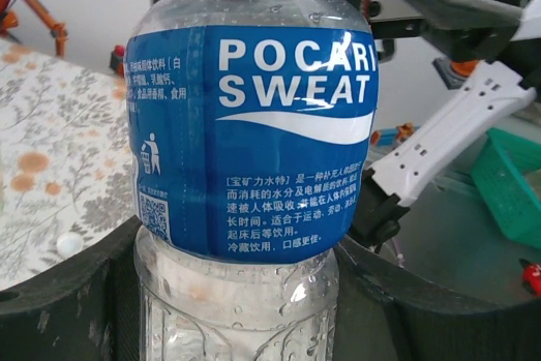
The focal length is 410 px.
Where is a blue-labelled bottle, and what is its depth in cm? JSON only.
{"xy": [253, 65], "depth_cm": 7.8}
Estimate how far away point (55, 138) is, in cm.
61.5
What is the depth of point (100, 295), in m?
0.09
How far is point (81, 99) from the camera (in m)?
0.69
